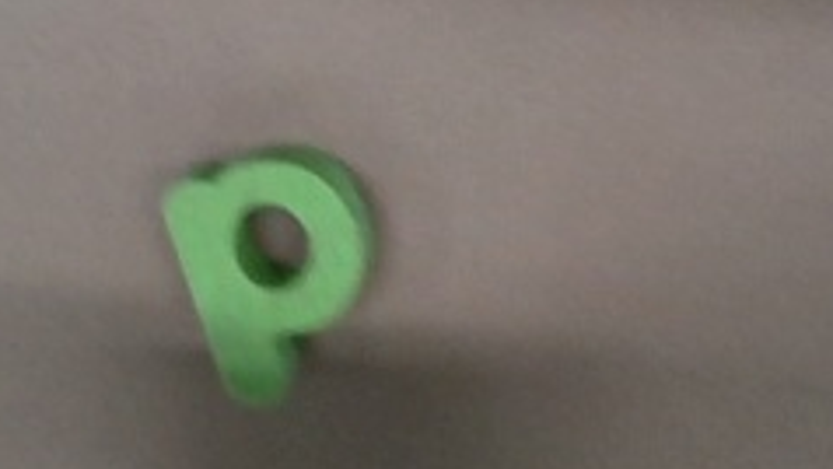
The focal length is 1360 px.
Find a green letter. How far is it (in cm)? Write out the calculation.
Location: (264, 264)
Endpoints: (194, 301), (375, 235)
Apparent size = sqrt((375 - 194)^2 + (301 - 235)^2) = 193 px
Physical size: about 2.6 cm
Distance = focal length * physical size / apparent size = 1360 * 2.6 / 193 = 18.3 cm
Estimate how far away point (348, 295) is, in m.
0.18
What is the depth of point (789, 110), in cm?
17.4
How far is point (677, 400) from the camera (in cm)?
18.4
